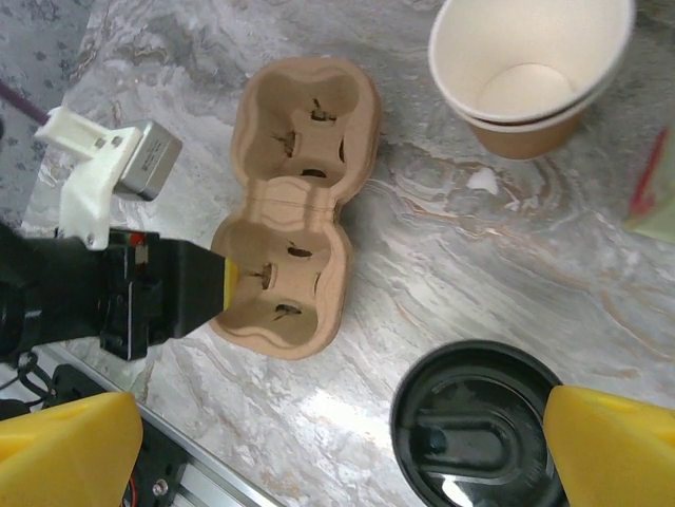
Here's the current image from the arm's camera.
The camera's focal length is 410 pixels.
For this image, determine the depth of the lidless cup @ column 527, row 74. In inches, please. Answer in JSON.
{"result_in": 10.8}
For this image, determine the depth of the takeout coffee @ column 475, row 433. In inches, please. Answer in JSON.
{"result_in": 7.2}
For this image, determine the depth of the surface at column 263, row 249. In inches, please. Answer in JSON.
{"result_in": 12.9}
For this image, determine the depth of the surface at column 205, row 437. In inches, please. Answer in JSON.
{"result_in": 14.6}
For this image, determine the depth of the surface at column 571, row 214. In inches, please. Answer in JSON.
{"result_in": 10.7}
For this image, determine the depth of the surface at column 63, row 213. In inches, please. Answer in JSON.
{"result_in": 9.4}
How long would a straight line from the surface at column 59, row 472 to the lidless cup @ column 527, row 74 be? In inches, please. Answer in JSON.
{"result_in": 12.2}
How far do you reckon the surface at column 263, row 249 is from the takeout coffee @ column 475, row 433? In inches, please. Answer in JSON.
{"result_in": 8.1}
